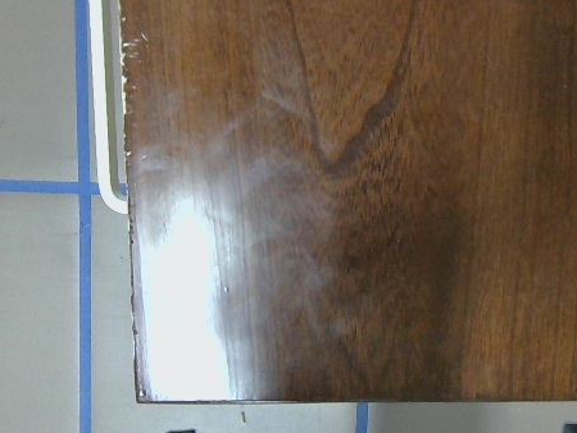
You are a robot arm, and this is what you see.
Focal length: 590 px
The depth of the white handle located at x=99, y=71 is 378 millimeters.
Point x=375, y=82 appears at a camera distance of 280 millimeters.
Given point x=83, y=273 and point x=281, y=208, the farther one from the lens is point x=83, y=273.
Looking through the camera, point x=454, y=131 is about 279 millimeters away.
From the look of it, point x=245, y=181 is 289 millimeters from the camera.
Measured from the camera, point x=496, y=99 is 276 millimeters away.
The distance from the camera to point x=463, y=326 comes out to 286 millimeters.
